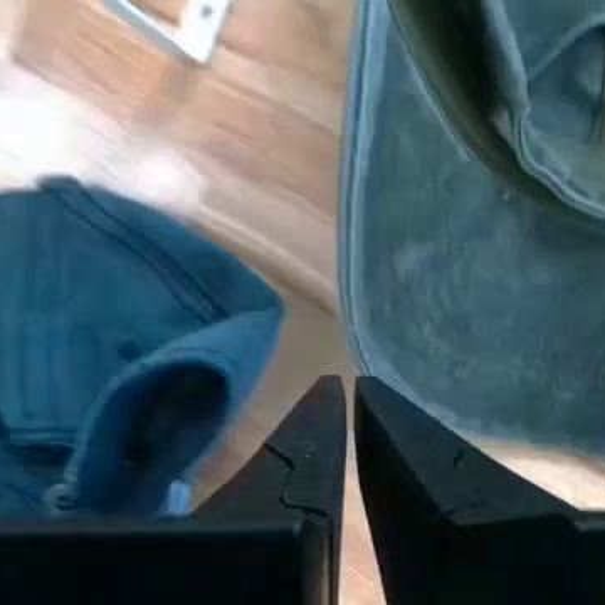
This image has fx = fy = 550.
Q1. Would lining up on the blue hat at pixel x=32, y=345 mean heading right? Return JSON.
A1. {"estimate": false}

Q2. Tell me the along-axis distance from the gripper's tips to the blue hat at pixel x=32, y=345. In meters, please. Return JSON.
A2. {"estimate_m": 0.105}

